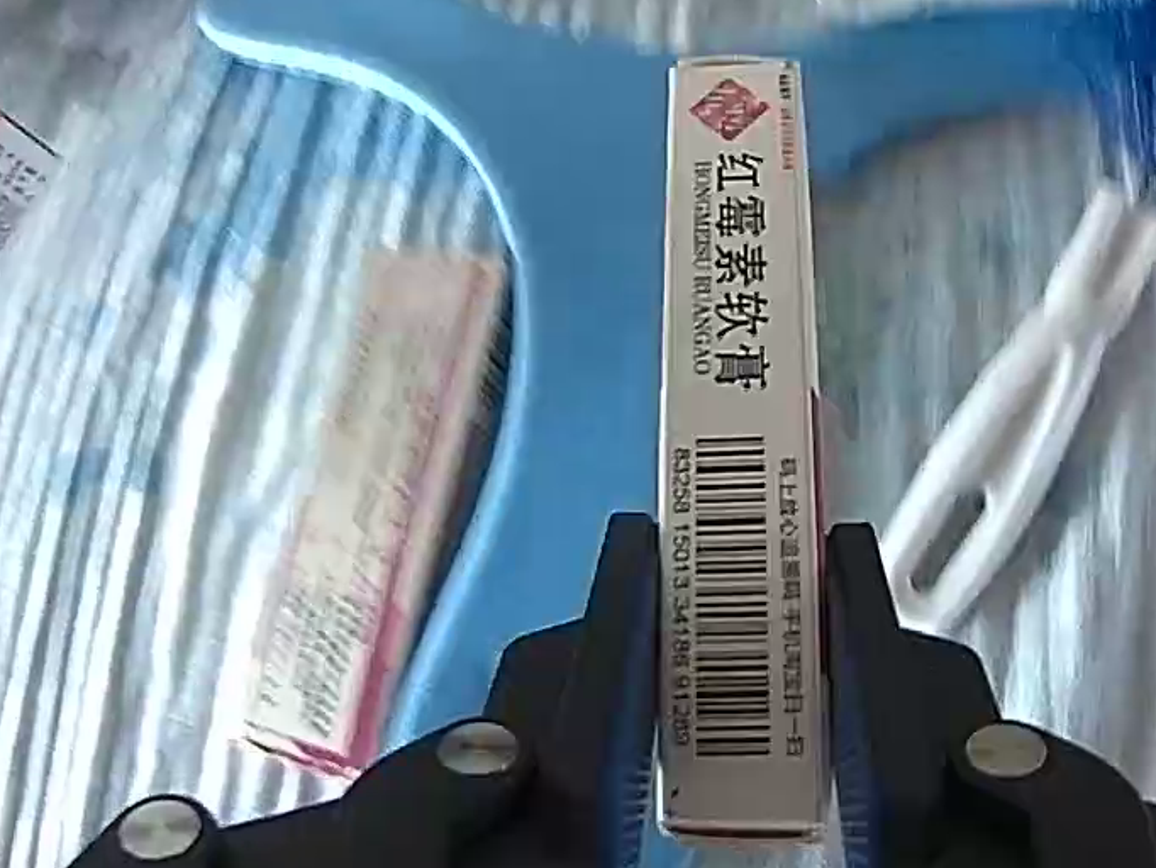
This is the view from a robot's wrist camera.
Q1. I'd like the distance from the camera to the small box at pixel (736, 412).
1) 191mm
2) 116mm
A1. 2) 116mm

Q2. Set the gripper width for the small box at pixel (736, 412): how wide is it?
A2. 17mm.

